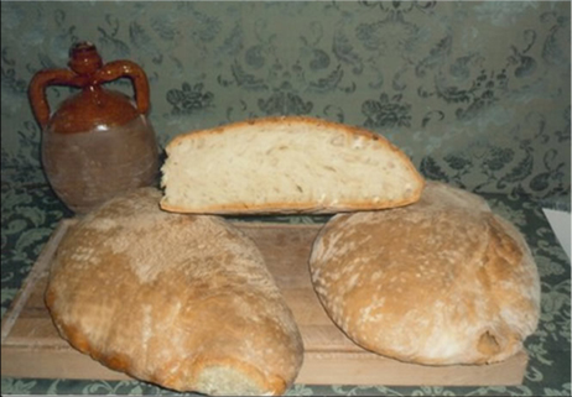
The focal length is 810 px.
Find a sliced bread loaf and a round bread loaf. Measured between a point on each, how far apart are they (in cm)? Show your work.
Sliced bread loaf: pixel (285, 168), depth ≈ 81.6 cm
Round bread loaf: pixel (172, 299), depth ≈ 74.8 cm
Gap across the image ≈ 16.1 cm
Depth gap = 81.6 - 74.8 = 6.8 cm
Straight-line distance = √(gap across the image² + depth gap²) = √(16.1² + 6.8²) = 17.5 cm
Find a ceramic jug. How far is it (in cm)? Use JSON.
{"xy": [94, 130], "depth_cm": 94.0}
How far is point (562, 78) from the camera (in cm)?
106.4
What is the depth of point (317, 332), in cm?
80.9
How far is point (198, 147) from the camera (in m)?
0.811
